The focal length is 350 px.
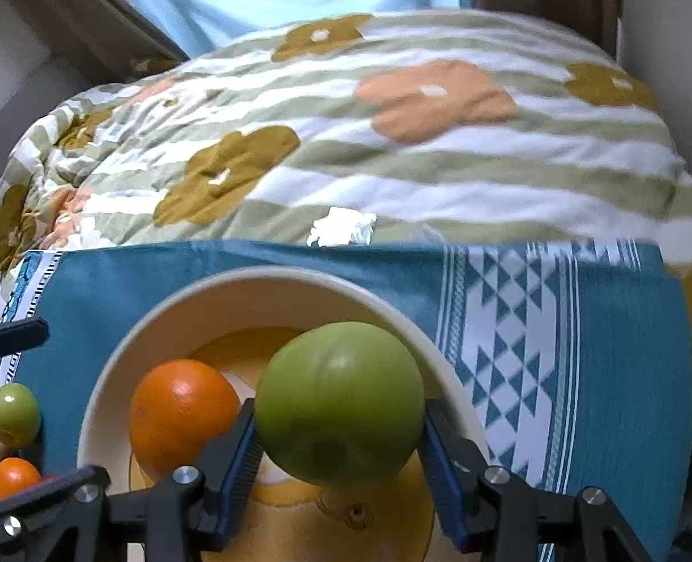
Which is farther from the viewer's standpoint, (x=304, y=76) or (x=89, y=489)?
(x=304, y=76)

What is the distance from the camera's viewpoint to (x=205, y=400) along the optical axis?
0.117 metres

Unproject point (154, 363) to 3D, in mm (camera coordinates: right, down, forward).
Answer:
(-104, 42, 164)

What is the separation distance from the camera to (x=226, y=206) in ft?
1.683

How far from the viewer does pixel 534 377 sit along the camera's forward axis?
13.5 cm

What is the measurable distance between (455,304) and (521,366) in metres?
0.044

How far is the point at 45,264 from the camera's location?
0.303 metres

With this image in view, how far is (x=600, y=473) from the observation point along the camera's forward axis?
0.334 ft

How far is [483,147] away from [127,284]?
48.7 centimetres

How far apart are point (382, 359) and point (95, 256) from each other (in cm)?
30.8

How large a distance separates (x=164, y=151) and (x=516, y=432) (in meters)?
0.860

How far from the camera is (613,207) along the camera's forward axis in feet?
1.159

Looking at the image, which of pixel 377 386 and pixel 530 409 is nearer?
pixel 377 386

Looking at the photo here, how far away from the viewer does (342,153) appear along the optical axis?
1.719ft

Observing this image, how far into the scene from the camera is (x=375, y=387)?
0.086m

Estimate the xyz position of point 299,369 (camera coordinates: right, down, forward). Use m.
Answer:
(-0.012, 0.023, 0.089)

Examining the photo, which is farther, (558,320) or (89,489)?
(558,320)
